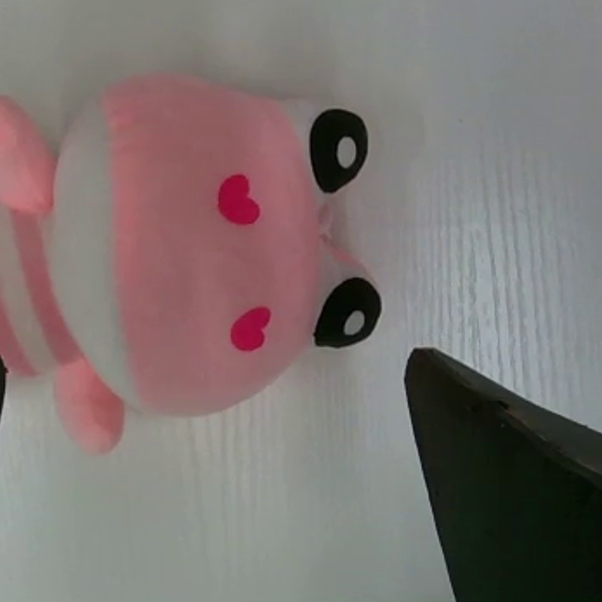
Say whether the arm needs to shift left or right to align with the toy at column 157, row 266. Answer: Left.
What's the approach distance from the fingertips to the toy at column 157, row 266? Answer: 0.050 meters.
